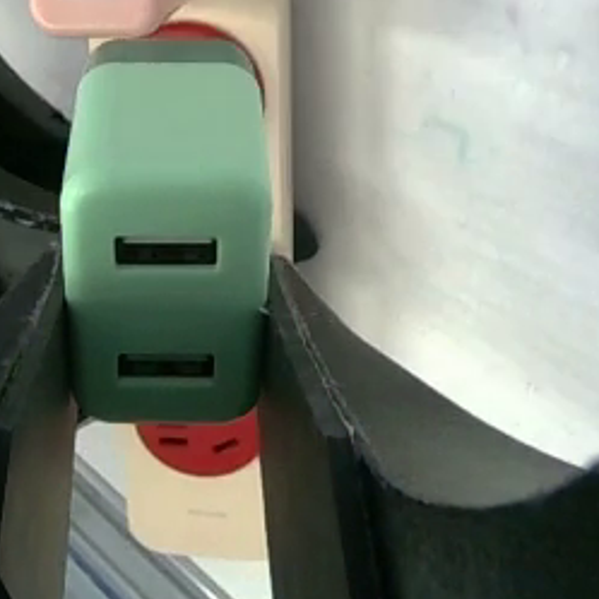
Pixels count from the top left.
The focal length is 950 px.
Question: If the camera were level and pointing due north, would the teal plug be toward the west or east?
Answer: west

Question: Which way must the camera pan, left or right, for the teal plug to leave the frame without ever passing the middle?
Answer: right

